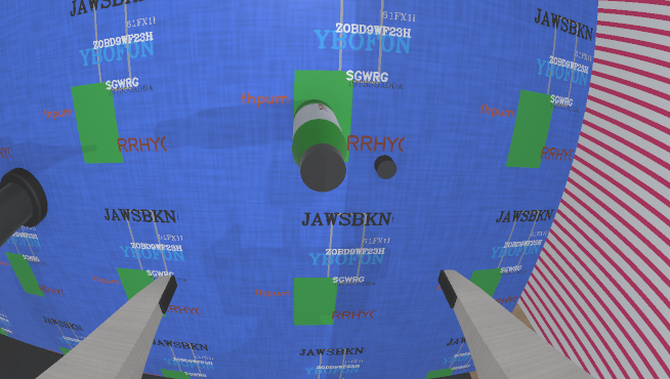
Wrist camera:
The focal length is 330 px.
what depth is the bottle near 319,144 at The depth is 21.9 cm.
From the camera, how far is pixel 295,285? Its depth is about 43.5 cm.
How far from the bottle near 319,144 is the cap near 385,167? The distance is about 14.8 cm.
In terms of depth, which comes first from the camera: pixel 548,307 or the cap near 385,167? Closer: the cap near 385,167
